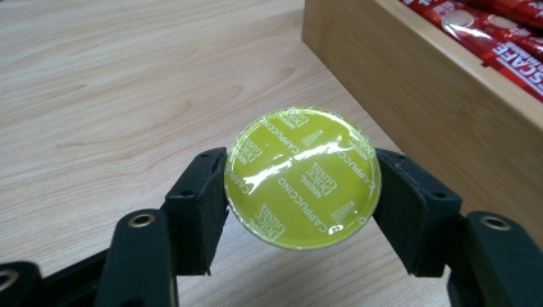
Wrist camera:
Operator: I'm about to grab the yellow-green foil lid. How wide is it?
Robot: Looks like 4.6 centimetres.
